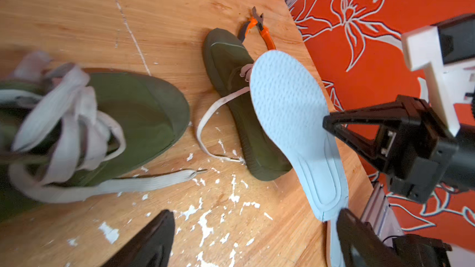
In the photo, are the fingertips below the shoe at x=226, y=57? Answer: yes
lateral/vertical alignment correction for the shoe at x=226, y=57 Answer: 45 mm left, then 29 mm up
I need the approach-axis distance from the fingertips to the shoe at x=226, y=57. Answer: roughly 242 mm
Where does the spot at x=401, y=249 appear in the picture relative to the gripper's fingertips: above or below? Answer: below
